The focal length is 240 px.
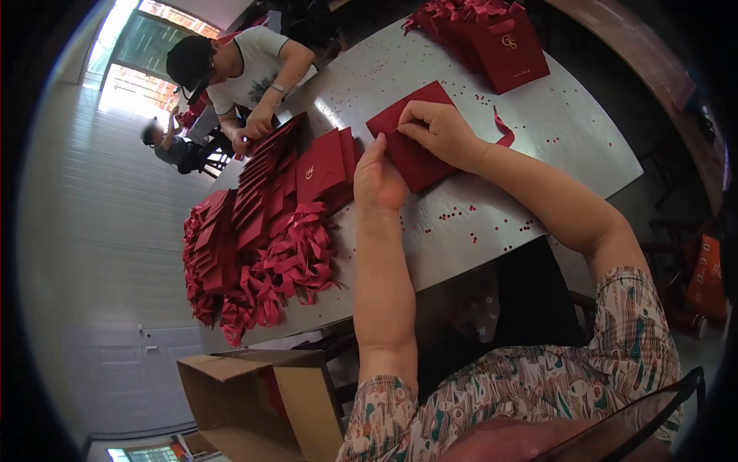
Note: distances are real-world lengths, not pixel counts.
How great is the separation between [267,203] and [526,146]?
1.765 feet

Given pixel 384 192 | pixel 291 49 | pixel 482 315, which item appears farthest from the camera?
pixel 482 315

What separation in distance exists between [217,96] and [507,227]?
1.04 metres

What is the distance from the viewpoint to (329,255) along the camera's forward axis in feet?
1.45

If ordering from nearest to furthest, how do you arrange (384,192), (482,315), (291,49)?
(384,192) < (291,49) < (482,315)

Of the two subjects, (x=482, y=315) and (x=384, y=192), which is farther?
(x=482, y=315)

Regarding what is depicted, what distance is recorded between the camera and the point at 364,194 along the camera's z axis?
0.31m

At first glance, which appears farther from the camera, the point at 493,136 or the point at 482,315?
the point at 482,315

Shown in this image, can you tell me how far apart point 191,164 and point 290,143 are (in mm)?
1772

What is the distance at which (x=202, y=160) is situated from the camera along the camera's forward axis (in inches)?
63.60

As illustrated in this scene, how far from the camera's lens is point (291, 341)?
4.706ft

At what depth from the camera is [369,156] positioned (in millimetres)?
310

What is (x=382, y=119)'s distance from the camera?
30.6 cm

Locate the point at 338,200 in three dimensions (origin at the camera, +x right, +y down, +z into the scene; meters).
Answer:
(-0.079, -0.086, 0.455)

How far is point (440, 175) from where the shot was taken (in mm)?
351

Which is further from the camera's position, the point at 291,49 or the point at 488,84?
the point at 291,49

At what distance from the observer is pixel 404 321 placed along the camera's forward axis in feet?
1.13

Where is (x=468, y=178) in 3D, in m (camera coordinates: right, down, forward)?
(0.142, -0.104, 0.345)

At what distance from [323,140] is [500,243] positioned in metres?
0.40

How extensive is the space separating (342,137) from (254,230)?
284 millimetres

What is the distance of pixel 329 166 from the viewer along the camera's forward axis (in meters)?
0.43

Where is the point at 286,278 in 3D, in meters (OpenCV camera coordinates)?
(-0.189, 0.070, 0.462)

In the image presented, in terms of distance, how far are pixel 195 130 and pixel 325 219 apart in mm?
1639
